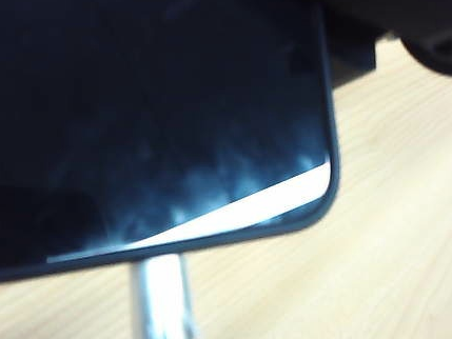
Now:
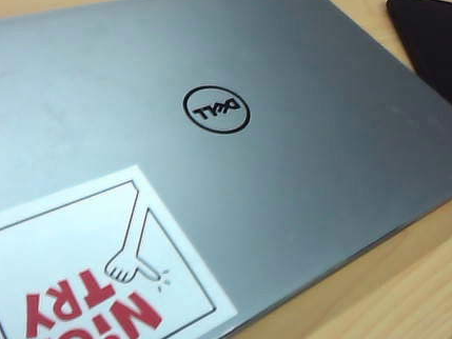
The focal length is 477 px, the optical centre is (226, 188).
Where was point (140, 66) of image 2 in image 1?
out of view
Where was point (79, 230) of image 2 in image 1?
out of view
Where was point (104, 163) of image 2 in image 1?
out of view
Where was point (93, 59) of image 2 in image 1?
out of view
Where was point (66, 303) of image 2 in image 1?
out of view
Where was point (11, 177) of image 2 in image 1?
out of view
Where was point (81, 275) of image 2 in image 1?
out of view
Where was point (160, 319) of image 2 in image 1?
out of view
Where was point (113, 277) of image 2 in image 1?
out of view
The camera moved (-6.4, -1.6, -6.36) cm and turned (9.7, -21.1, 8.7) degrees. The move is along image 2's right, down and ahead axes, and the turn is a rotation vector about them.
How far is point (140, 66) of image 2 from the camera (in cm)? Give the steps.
Match in image 1: out of view, so can't triangulate
Depth by eye ≈ 28.9 cm
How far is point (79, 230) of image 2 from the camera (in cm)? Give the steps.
Match in image 1: out of view, so can't triangulate
Depth by eye ≈ 21.2 cm
